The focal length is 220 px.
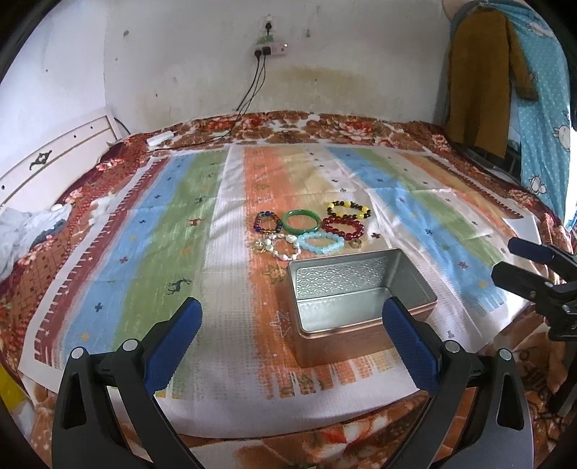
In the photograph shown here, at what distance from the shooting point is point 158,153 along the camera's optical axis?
0.757 m

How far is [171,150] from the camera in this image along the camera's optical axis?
0.786 meters

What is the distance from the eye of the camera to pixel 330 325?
237 millimetres

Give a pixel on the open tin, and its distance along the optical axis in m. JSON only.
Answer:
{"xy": [361, 299], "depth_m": 0.267}

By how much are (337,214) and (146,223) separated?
0.394 metres

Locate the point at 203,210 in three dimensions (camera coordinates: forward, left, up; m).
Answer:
(0.430, 0.183, 0.057)

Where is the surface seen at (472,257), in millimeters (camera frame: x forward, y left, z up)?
(328, -354, -38)

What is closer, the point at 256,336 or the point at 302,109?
the point at 256,336

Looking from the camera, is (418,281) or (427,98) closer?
(418,281)

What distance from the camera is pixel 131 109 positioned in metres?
0.842

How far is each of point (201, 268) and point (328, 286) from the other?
18.0cm

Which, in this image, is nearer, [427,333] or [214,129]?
[427,333]

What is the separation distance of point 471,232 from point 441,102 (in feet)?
4.109

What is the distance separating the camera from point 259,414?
15.5cm

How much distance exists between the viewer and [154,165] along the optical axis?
67.1 cm

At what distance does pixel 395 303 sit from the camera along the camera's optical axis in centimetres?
9.6

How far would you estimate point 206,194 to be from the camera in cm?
48.5

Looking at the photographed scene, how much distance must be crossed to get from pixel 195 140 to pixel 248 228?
72.8 cm
